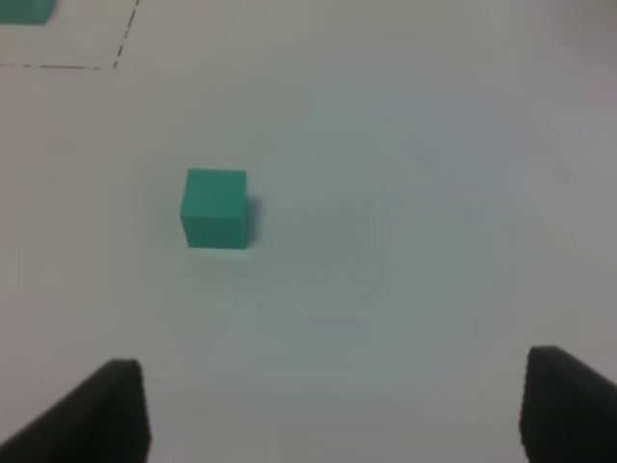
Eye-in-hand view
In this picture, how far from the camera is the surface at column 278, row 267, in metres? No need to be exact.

about 0.40 meters

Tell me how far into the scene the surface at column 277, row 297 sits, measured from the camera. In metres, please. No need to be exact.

about 0.38 meters

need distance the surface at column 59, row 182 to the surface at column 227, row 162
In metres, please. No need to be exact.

about 0.12 meters

